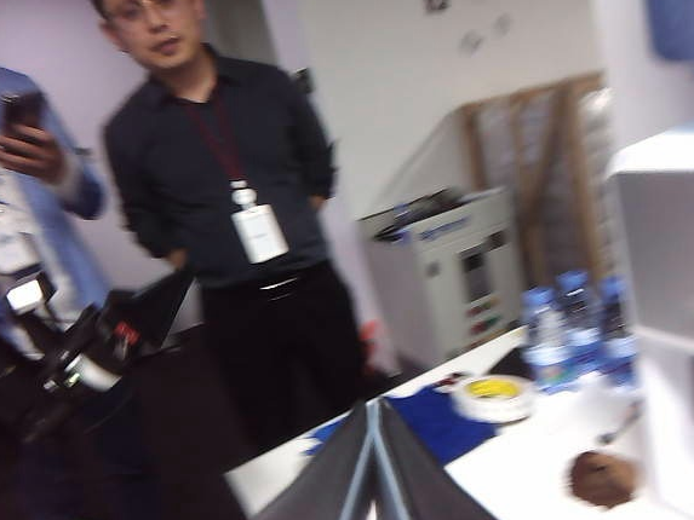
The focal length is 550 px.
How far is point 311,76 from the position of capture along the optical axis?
6.896 feet

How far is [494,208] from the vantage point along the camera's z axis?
2043mm

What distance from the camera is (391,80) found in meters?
2.237

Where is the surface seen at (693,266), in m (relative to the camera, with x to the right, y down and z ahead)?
(0.272, 0.005, 0.427)

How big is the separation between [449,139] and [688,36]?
201.3cm

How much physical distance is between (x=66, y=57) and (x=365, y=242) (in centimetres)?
157.4

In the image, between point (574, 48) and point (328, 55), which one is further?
point (574, 48)

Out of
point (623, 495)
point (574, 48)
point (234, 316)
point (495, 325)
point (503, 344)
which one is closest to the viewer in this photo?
point (623, 495)

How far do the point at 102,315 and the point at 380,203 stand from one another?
1875 millimetres

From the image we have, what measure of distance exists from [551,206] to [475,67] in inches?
28.48

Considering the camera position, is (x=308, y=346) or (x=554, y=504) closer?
(x=554, y=504)

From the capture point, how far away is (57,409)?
1.532ft

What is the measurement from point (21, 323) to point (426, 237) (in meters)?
1.542

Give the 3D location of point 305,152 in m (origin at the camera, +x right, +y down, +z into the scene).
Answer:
(-0.082, -0.214, 1.105)

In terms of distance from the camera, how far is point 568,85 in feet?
6.721

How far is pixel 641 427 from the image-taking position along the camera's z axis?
69.9cm

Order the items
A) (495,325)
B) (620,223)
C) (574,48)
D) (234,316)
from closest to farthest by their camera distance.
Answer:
(620,223) < (234,316) < (495,325) < (574,48)

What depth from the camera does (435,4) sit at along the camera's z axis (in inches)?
89.70

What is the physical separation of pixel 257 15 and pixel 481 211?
116.6cm

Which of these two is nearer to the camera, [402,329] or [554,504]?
[554,504]

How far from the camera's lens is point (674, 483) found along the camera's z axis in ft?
1.841

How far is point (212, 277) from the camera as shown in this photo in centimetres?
109.2

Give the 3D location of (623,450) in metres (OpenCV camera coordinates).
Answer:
(0.340, 0.235, 0.670)
